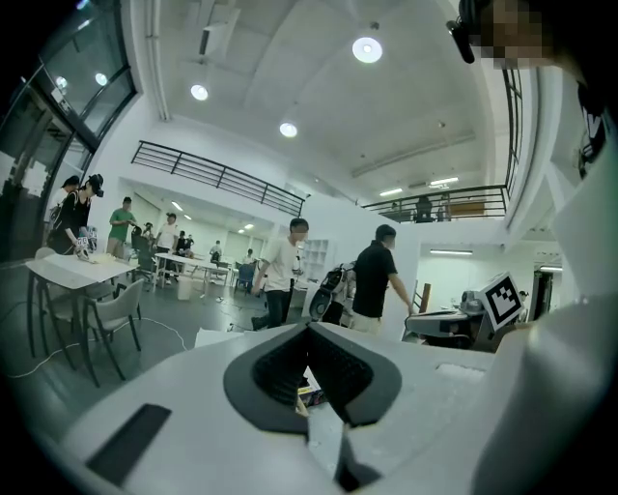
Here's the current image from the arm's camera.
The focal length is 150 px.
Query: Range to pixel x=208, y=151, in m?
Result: 3.865 meters.
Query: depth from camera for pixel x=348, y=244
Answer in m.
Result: 3.366 meters.
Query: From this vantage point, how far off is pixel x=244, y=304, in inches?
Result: 126.0 inches.
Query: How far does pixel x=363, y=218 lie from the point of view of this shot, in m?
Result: 3.174 meters.
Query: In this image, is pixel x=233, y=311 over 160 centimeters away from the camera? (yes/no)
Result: Yes.
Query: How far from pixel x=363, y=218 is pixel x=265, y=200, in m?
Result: 3.626 meters.
